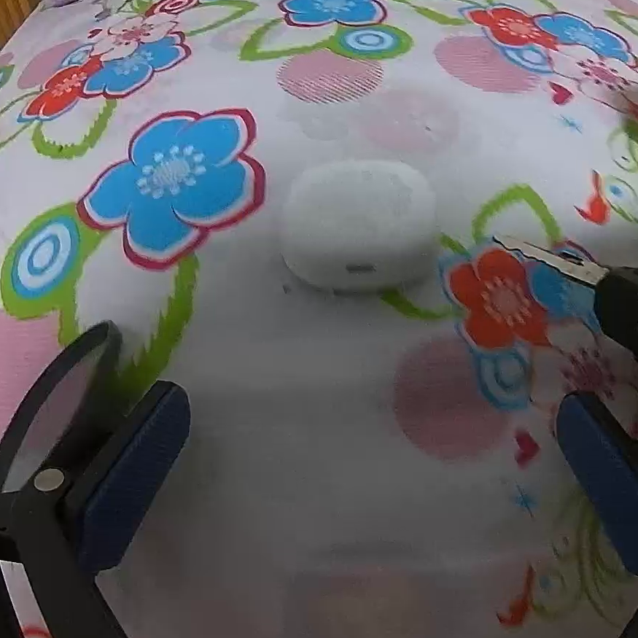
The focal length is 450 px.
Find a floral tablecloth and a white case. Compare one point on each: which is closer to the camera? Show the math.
Floral tablecloth: pixel (336, 513), depth ≈ 10.3 cm
White case: pixel (358, 229), depth ≈ 13.3 cm
Compare the depths: 10.3 < 13.3
Closer: floral tablecloth
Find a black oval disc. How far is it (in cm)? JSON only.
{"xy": [63, 405], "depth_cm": 9.7}
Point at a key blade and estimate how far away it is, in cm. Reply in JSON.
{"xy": [549, 259], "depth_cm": 14.5}
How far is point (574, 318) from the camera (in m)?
0.136
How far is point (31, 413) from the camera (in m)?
0.097
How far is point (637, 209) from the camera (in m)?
0.164
